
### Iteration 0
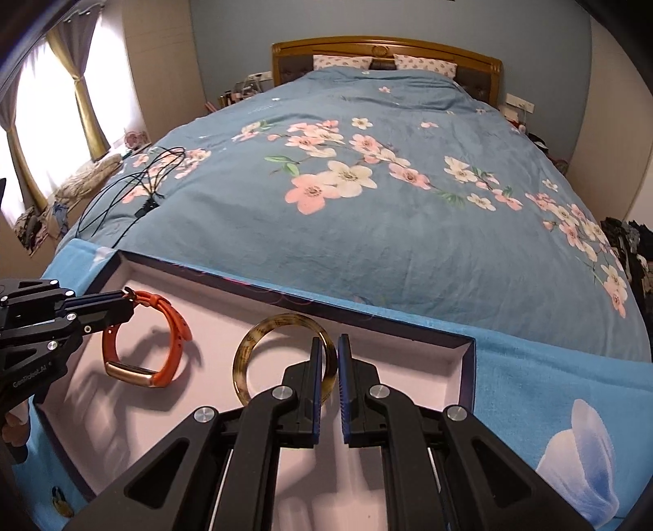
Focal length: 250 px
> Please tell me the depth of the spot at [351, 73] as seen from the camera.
approximately 121.8 cm
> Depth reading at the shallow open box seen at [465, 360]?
approximately 11.5 cm
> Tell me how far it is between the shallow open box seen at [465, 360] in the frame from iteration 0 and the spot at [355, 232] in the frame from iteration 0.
approximately 22.8 cm

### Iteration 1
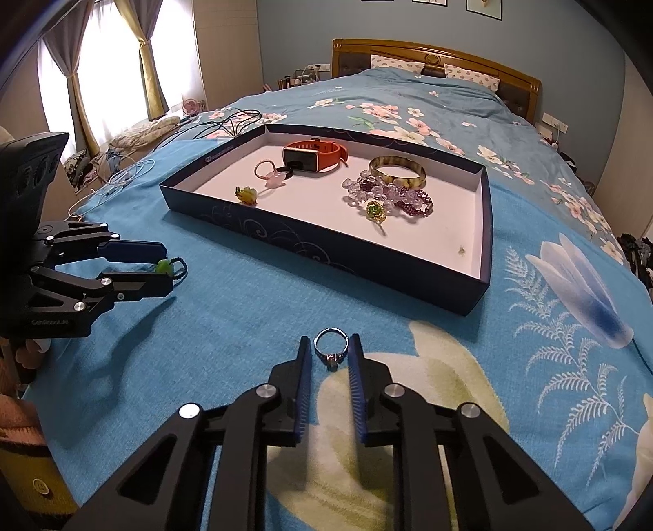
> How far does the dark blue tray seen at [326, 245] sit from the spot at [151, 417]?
approximately 15.0 cm

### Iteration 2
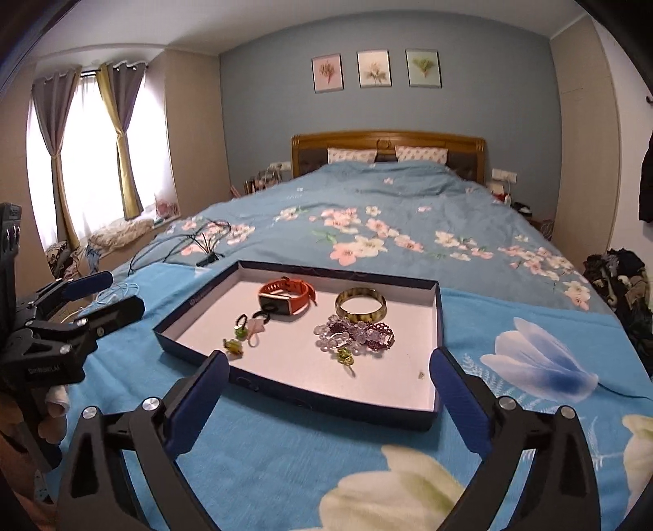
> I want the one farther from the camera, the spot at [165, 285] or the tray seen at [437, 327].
the spot at [165, 285]
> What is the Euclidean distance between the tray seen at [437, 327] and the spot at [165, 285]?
approximately 43.9 cm
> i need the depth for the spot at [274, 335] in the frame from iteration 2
approximately 27.3 cm
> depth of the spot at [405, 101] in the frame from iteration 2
approximately 170.8 cm
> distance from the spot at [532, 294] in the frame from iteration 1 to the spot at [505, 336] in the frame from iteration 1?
approximately 5.4 cm
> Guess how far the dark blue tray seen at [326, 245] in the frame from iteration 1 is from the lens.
approximately 15.2 cm
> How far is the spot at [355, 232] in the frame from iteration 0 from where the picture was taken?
approximately 31.4 cm
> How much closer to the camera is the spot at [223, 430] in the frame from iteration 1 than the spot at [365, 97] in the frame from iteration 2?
174.5 cm
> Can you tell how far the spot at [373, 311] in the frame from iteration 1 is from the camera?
approximately 14.5 cm
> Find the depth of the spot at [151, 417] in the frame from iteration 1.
approximately 10.1 cm
